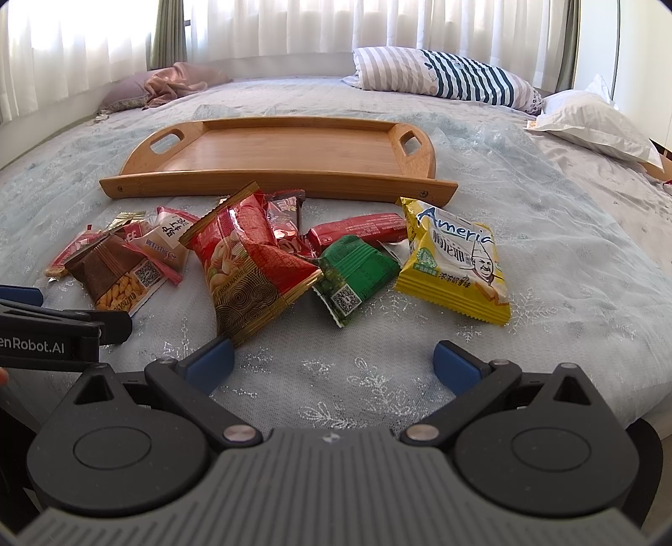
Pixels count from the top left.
- Camera distance of the green packet at (355, 273)?
Options: 25.0 cm | 36.8 cm | 16.9 cm
- 16.9 cm
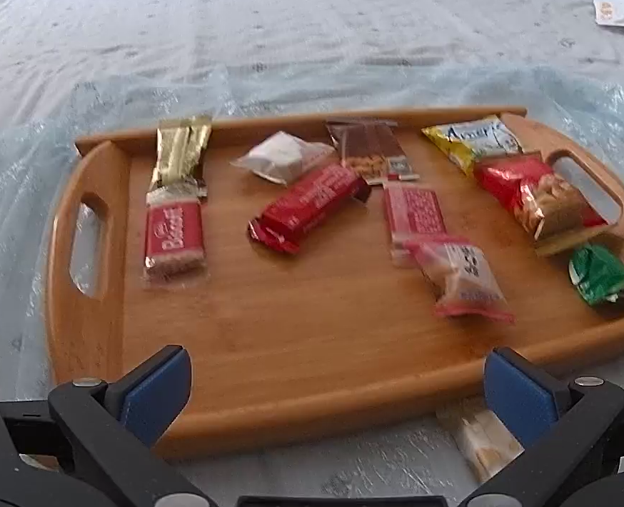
- Camera distance of the pale blue sheet at (201, 16)?
Options: 66.7 cm | 101.6 cm | 154.6 cm
- 66.7 cm
